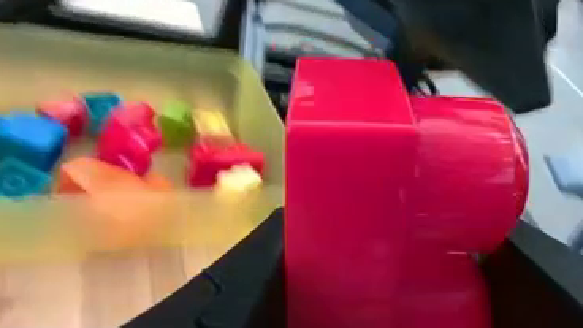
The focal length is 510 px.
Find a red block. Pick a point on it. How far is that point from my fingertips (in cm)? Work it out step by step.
Where the fingertips would meet: at (390, 227), depth ≈ 11.0 cm
Red block: at (217, 156), depth ≈ 43.8 cm
Forward = object depth - fingertip depth = 43.8 - 11.0 = 32.8 cm
Right of the fingertips ≈ -11.7 cm
Down from the fingertips ≈ -0.3 cm
Distance = √(forward² + right² + down²) = √(32.8² + (-11.7)² + (-0.3)²) = 34.8 cm
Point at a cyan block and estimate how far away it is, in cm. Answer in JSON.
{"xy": [16, 181], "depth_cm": 34.8}
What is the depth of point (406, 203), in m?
0.073
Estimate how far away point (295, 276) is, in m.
0.076
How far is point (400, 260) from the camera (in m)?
0.075
